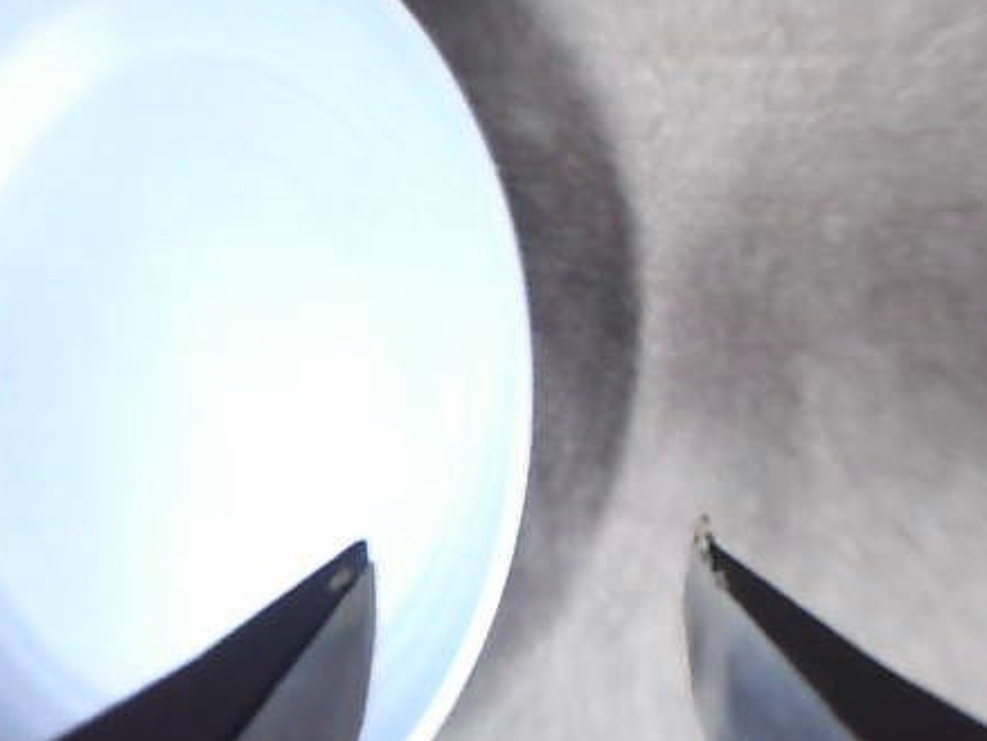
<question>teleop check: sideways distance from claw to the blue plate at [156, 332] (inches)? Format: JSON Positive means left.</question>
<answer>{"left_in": 3.3}</answer>
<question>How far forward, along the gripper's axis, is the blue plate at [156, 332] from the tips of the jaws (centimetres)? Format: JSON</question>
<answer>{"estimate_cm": 11.0}</answer>
